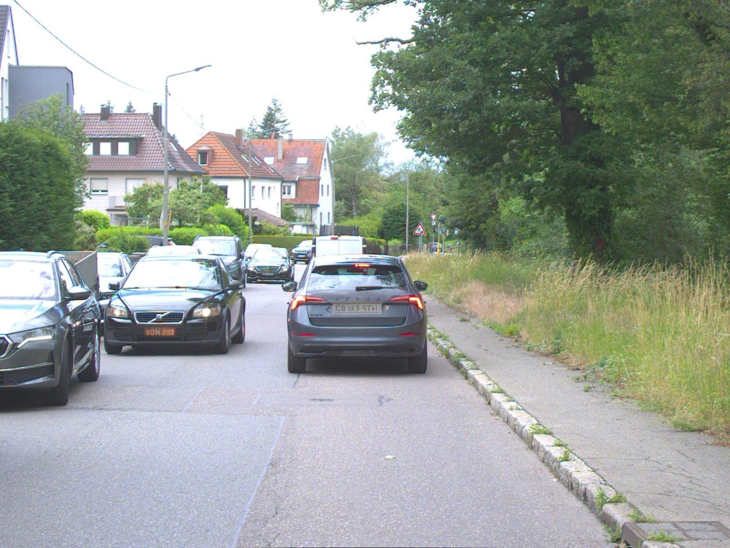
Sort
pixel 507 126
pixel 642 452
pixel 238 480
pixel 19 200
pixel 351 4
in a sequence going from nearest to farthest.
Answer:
pixel 238 480 → pixel 642 452 → pixel 19 200 → pixel 507 126 → pixel 351 4

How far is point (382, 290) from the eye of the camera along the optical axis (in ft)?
59.6

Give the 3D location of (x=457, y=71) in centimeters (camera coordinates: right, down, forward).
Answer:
(207, -450, 3488)

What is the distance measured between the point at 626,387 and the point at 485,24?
20479 millimetres

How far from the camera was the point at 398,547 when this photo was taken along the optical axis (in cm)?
826

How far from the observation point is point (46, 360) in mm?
14217

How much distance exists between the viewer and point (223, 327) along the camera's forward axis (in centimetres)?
2190

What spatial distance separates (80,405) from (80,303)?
3.48ft

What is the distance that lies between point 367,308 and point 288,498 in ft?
27.5

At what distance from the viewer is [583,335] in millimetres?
20188

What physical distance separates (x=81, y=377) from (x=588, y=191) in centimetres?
2160

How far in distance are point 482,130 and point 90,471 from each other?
79.6 ft

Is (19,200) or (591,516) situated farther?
(19,200)

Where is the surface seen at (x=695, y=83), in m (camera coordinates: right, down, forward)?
(5.40, -3.09, 25.56)

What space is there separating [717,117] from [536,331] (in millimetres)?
4996

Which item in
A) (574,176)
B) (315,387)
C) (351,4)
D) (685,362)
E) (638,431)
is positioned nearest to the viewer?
(638,431)

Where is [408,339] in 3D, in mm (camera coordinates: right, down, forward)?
(497, 755, 18071)

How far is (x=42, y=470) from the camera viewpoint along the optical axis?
1069 cm

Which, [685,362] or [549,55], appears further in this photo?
[549,55]

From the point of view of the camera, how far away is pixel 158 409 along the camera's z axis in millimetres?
14963

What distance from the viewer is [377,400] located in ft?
53.0

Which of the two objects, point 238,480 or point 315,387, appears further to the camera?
point 315,387

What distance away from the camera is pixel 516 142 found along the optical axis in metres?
38.0
